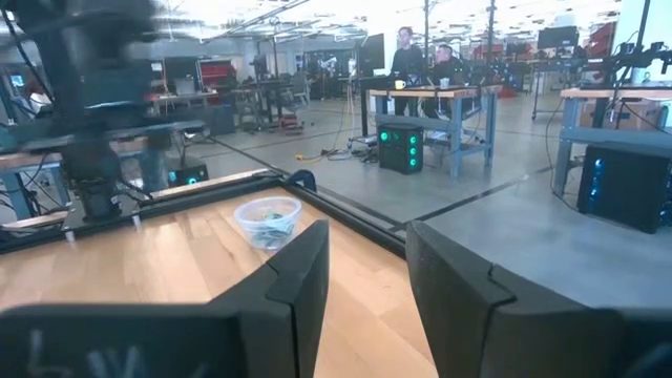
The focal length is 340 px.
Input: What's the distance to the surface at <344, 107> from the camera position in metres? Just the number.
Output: 4.85
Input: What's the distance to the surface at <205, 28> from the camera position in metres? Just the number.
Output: 4.52
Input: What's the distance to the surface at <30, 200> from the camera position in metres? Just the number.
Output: 1.60
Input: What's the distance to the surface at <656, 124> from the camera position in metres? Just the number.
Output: 2.53
